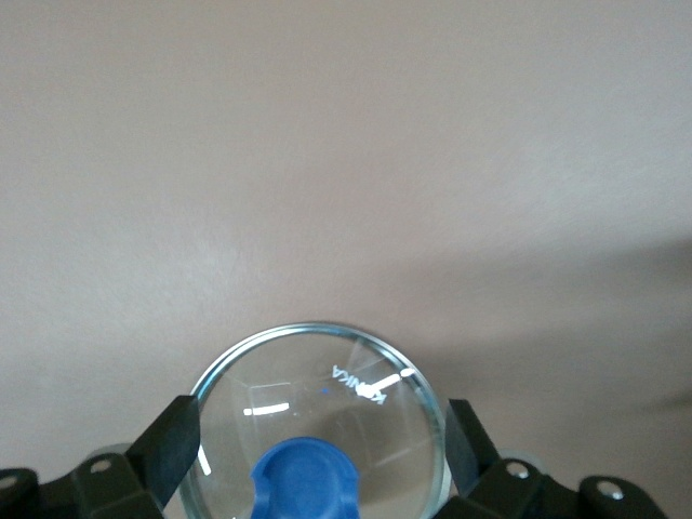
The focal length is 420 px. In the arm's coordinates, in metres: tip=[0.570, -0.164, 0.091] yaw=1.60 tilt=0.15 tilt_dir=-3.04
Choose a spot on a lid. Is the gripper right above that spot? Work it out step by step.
Lid: pixel (324, 390)
Where the gripper would land: (335, 371)
Offset right in the picture ~ -0.006 m
Offset up in the picture ~ -0.013 m
Picture right, in the arm's axes = (cos(yaw), sin(yaw)) = (cos(1.60), sin(1.60)) = (-0.029, 1.000)
Picture up, in the arm's axes = (-sin(yaw), cos(yaw)) = (-1.000, -0.029)
Move = offset right * picture right + offset up * picture up = -0.006 * (-0.029, 1.000) + (-0.013) * (-1.000, -0.029) = (0.013, -0.006) m
New position = tip + move = (0.570, -0.164) + (0.013, -0.006) = (0.583, -0.170) m
Length of the move = sqrt(0.013**2 + (-0.006)**2) = 0.014 m
Lined up (within 0.02 m)? 0.014 < 0.02, so yes
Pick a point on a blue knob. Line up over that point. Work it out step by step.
Blue knob: pixel (306, 479)
Where the gripper would land: (335, 371)
Offset right in the picture ~ -0.013 m
Offset up in the picture ~ -0.047 m
Picture right, in the arm's axes = (cos(yaw), sin(yaw)) = (cos(1.60), sin(1.60)) = (-0.029, 1.000)
Picture up, in the arm's axes = (-sin(yaw), cos(yaw)) = (-1.000, -0.029)
Move = offset right * picture right + offset up * picture up = -0.013 * (-0.029, 1.000) + (-0.047) * (-1.000, -0.029) = (0.047, -0.012) m
New position = tip + move = (0.570, -0.164) + (0.047, -0.012) = (0.617, -0.176) m
Length of the move = sqrt(0.047**2 + (-0.012)**2) = 0.049 m
Lined up before moving (within 0.02 m)? 0.049 >= 0.02, so no
